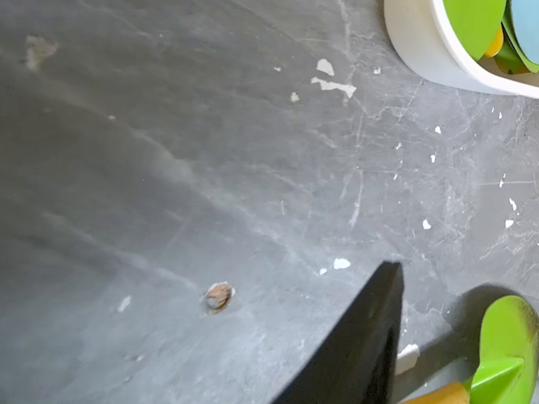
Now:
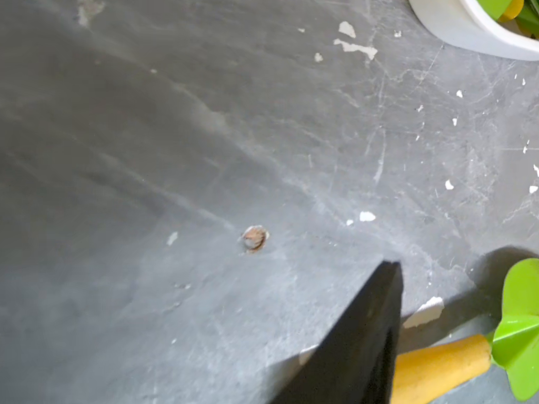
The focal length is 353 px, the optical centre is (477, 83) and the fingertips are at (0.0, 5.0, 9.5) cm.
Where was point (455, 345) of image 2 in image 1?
[432, 396]
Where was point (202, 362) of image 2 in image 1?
out of view
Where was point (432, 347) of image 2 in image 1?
[408, 399]
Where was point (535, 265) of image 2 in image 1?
[511, 302]
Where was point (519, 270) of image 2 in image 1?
[496, 309]
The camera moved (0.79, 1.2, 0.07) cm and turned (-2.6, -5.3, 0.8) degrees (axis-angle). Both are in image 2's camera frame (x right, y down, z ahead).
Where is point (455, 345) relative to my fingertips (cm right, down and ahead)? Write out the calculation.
Same point in image 1: (432, 396)
Lens distortion: small
Corrected for the turn = (432, 396) rotated by (2.6, 5.3, -0.8) degrees = (470, 367)
Parallax in y = 367 - 345 = 22 px
Pixels from centre = 367 - 83 = 284 px
Depth = (focal length * move down - pixels from centre * move ahead) / parallax = (353 * 1.2 - 284 * 0.07) / 22 = (423.6 - 19.88) / 22 = 403.72 / 22 = 18.4 cm
Right of the camera ~ -1.1 cm
Down from the camera ~ 12.8 cm
Offset = (right, down, depth) - fingertips = (-1.1, 12.8, 18.4) - (0.0, 5.0, 9.5) = (-1.1, 7.8, 8.9) cm
Is that point where the fingertips would close? no
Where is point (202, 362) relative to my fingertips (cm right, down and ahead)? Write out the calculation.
Same point in image 1: out of view, so can't triangulate
Depth ~ 14.1 cm
Right of the camera ~ -11.0 cm
Down from the camera ~ 10.5 cm
Offset = (right, down, depth) - fingertips = (-11.0, 10.5, 14.1) - (0.0, 5.0, 9.5) = (-11.0, 5.5, 4.6) cm
Is that point where the fingertips would close? no
